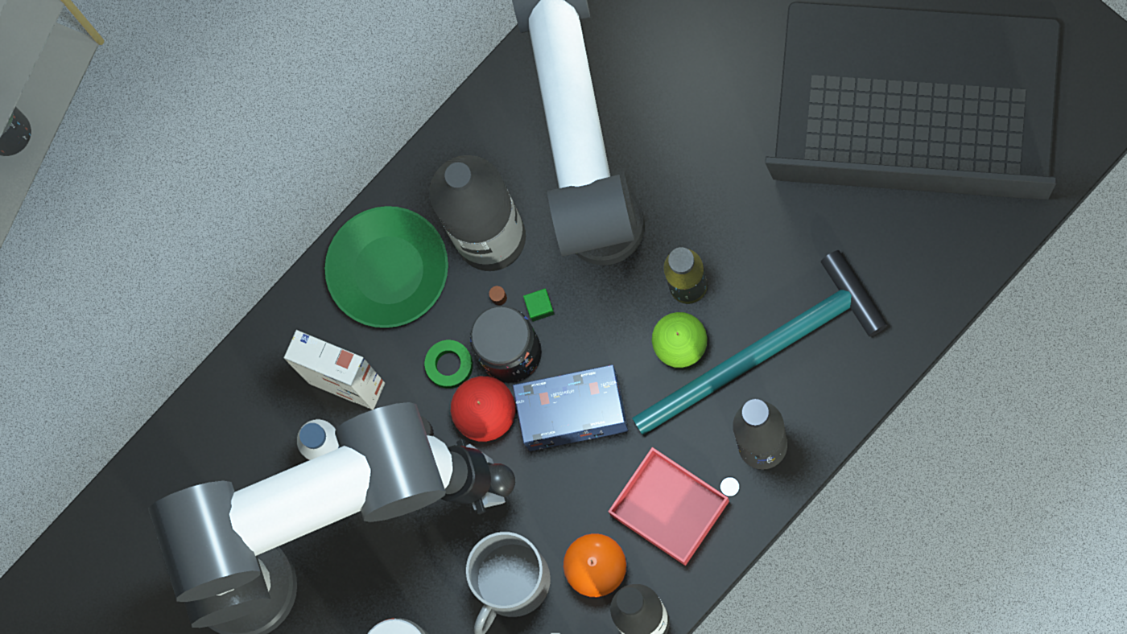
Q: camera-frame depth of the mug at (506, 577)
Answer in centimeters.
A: 376
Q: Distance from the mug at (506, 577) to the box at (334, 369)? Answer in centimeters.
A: 34
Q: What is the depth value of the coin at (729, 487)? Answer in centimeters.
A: 376
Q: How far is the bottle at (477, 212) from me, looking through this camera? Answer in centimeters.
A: 360
